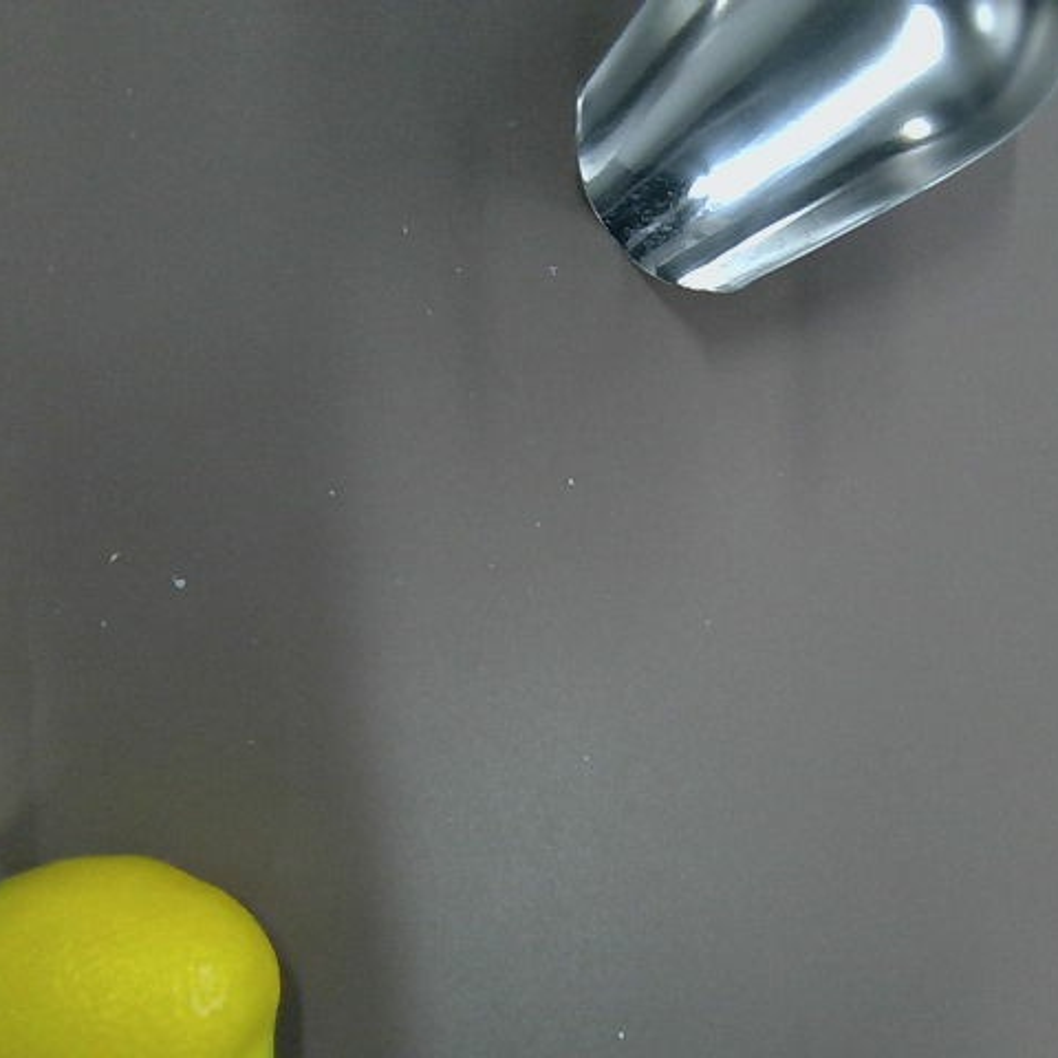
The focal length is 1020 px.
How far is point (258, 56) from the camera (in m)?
0.289
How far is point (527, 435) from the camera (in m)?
0.309
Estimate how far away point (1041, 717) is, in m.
0.339
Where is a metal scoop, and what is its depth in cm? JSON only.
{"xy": [827, 124], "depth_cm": 28.5}
